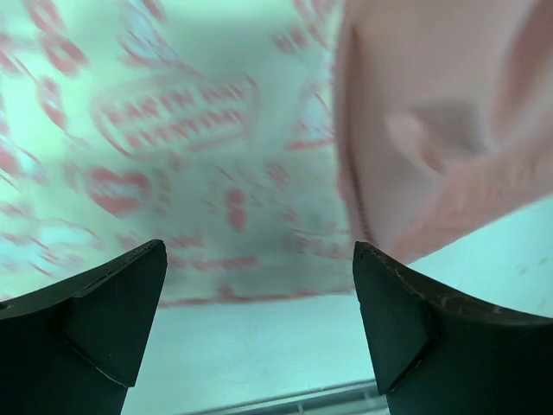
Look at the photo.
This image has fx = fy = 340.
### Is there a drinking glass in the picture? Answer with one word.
No

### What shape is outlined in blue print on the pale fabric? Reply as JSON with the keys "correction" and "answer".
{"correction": "The print on the pale fabric is pink or red, not blue.", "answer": "heart"}

### Quick check: how far is the point at column 190, row 130 from the point at column 234, row 296 (centimetres)?
They're about 11.3 centimeters apart.

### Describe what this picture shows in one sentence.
A blurry close-up shows pale fabric with a reddish-pink printed pattern beside a plain pink fold of cloth on a light surface, with two black gripper fingers in the foreground.

